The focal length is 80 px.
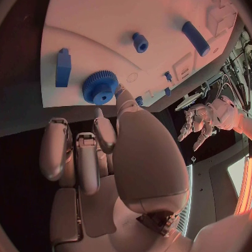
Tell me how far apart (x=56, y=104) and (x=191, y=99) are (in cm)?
182.1

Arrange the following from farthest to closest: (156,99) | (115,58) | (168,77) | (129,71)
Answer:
(156,99) → (168,77) → (129,71) → (115,58)

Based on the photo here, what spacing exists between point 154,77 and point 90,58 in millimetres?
154

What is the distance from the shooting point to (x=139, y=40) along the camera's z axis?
0.200 feet

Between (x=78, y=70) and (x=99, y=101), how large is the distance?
0.053 m

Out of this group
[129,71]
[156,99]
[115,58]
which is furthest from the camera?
[156,99]

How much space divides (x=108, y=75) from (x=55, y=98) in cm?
9.2

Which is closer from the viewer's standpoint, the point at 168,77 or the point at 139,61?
the point at 139,61

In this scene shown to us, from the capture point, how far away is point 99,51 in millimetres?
78

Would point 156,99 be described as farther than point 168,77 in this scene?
Yes

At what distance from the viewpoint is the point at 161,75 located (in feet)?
0.608

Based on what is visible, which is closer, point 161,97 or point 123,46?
point 123,46

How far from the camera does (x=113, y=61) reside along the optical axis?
100mm

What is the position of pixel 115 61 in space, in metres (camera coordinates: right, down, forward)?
(-0.014, -0.071, 0.101)

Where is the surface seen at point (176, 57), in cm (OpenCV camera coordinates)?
(11.0, -11.6, 13.8)

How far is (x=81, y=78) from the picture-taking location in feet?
0.324

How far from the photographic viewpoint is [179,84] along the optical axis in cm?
30.1

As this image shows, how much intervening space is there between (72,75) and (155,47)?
11.6 cm

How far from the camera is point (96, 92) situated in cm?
11.4

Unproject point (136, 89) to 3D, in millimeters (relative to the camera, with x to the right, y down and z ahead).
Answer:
(26, -72, 198)

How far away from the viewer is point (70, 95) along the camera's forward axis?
11.5 cm

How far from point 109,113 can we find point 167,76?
0.191m

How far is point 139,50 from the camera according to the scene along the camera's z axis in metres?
0.067
